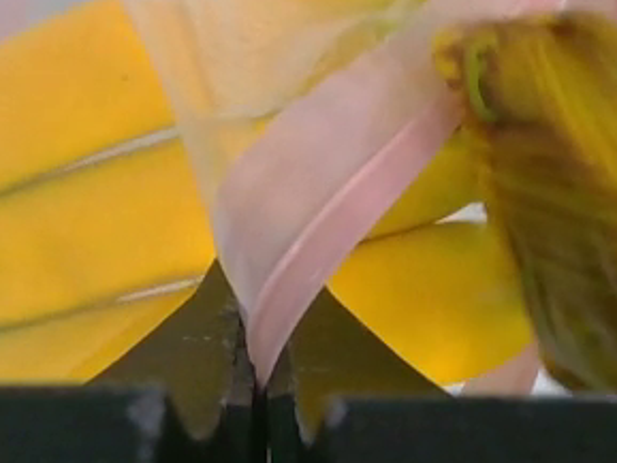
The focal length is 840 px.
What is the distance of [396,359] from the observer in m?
0.095

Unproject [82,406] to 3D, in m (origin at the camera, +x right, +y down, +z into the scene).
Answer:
(-0.010, 0.008, 0.039)

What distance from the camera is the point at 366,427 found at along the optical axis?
0.127ft

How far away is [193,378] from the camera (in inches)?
3.43

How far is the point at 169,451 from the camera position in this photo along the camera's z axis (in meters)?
0.044

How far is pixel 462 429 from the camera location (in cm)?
3.9

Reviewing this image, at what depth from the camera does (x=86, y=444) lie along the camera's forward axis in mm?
38

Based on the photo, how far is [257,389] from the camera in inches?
3.41

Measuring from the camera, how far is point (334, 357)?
94mm

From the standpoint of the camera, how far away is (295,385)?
8.6cm
